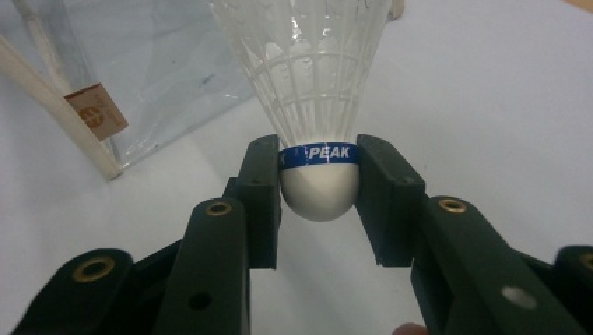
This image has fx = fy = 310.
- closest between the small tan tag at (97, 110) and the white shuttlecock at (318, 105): the white shuttlecock
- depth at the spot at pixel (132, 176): 19 cm
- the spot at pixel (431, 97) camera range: 20 cm
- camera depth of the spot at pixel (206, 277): 5 cm
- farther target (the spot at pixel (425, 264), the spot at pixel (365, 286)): the spot at pixel (365, 286)
